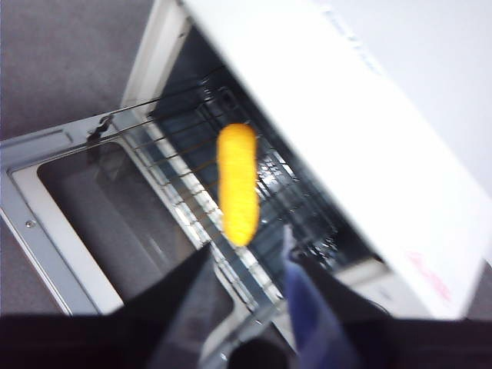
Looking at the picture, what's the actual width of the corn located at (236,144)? 3.6 centimetres
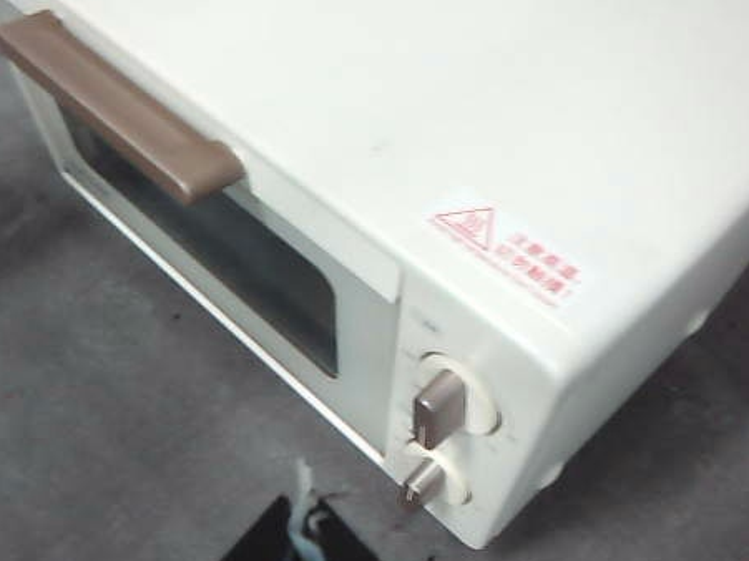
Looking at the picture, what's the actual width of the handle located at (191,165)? 2.4 centimetres
